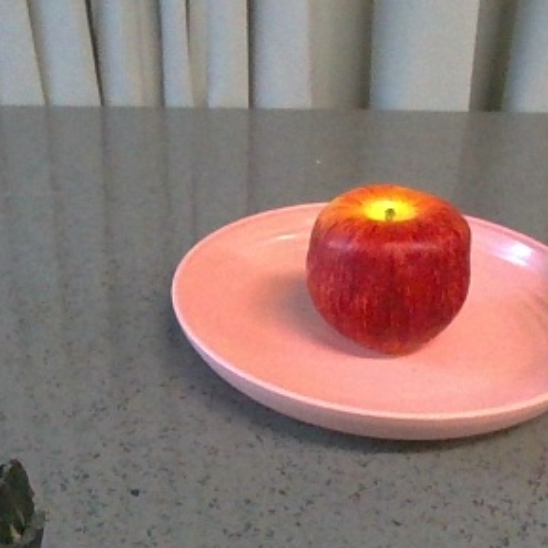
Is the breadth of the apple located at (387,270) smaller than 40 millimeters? nope
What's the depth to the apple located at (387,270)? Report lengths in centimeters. Somewhere near 30.4 centimeters.
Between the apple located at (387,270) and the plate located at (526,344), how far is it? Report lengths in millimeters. They're about 86 millimeters apart.
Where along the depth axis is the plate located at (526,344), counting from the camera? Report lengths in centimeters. Roughly 34.3 centimeters from the viewpoint.
